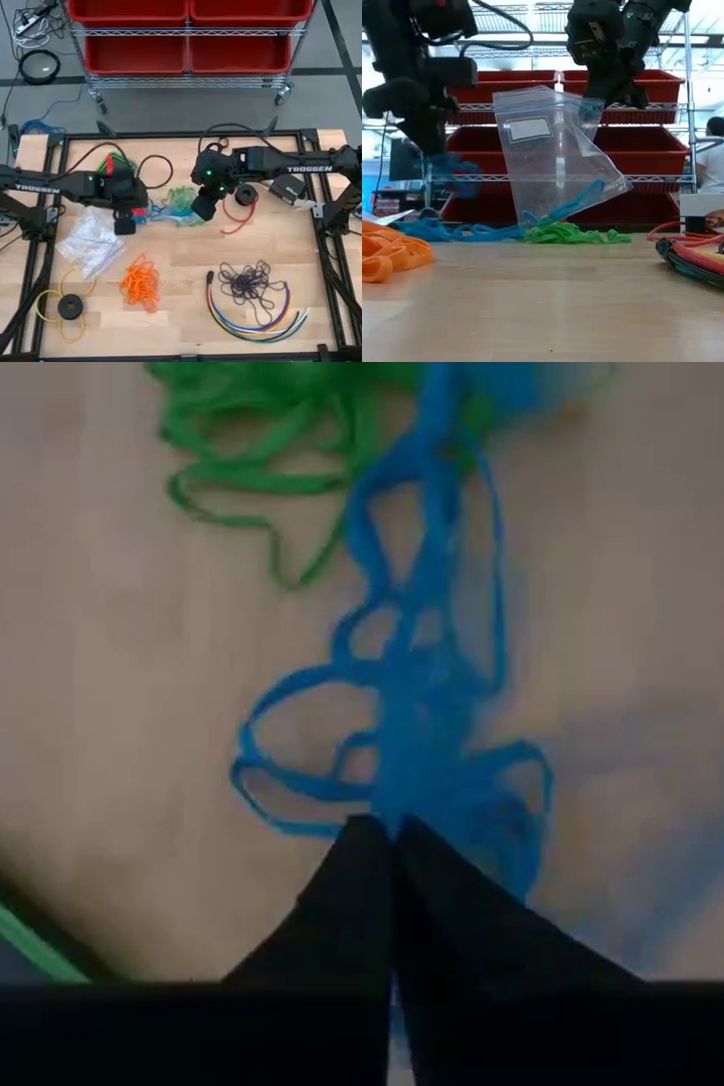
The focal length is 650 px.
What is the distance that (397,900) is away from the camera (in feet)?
0.270

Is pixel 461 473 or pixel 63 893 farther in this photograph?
pixel 63 893

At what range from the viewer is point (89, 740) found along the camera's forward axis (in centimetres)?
22.5

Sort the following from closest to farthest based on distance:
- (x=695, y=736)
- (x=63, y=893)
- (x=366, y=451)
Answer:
(x=695, y=736), (x=366, y=451), (x=63, y=893)

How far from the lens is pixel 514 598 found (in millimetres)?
195

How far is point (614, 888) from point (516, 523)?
11.0 cm

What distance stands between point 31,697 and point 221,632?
0.078 metres

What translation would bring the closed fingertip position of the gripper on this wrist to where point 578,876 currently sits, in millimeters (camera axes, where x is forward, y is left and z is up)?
(80, -56, -24)

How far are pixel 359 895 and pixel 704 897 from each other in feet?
0.479

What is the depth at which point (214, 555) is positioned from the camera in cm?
21.7

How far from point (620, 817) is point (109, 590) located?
0.182 meters

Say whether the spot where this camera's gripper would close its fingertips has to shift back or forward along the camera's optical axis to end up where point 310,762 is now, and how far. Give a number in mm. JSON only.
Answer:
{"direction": "forward", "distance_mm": 97}

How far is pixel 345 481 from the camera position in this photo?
0.678ft

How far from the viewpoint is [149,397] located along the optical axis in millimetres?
224

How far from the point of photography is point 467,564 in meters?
0.199

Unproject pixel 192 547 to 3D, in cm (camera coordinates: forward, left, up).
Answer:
(21.8, 5.8, 6.0)

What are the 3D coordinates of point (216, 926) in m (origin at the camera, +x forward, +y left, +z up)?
(0.212, 0.048, -0.067)

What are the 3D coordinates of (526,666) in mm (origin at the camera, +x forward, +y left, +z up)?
(194, -48, 17)

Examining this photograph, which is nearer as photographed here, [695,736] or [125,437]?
[695,736]

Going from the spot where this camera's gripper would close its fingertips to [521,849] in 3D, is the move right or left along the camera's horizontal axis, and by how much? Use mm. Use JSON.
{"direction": "right", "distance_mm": 41}

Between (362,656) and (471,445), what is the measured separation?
72 mm

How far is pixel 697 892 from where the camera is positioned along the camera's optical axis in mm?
182

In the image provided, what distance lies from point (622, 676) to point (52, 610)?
192 millimetres

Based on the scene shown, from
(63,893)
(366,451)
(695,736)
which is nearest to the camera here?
(695,736)

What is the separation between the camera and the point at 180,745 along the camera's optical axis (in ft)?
0.713

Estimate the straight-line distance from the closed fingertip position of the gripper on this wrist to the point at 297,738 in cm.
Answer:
10.3
